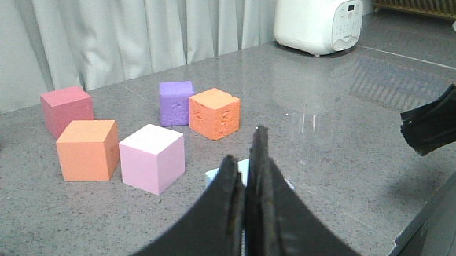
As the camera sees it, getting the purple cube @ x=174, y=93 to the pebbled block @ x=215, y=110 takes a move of 2.9 in right, 1.1 in down and 1.8 in back.
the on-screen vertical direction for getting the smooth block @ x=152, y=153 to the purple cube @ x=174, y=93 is up
